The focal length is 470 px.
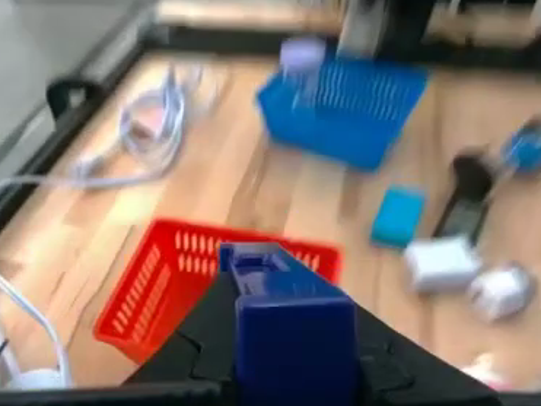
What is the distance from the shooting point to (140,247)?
1.154ft

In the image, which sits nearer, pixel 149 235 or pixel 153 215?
pixel 149 235

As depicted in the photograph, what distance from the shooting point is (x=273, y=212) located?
17.86 inches

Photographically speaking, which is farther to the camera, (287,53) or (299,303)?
(287,53)

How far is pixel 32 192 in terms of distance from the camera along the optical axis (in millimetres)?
479

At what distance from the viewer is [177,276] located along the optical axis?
0.40 meters

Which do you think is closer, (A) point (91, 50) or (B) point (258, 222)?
(B) point (258, 222)

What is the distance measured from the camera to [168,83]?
1.894 feet

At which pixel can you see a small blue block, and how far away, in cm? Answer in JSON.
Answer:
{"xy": [293, 346], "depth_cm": 6.4}

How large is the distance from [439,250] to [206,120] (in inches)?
12.14

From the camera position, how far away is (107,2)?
2.87 meters

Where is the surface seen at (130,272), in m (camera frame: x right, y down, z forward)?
(-0.102, 0.051, 0.337)

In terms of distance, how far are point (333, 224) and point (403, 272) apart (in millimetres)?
76

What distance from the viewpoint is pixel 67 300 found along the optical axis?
0.39 m

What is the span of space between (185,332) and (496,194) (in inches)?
17.67

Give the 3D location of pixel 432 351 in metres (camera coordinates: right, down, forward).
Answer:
(0.117, 0.108, 0.350)

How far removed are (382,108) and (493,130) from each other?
0.12 metres

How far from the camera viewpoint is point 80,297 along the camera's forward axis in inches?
15.33
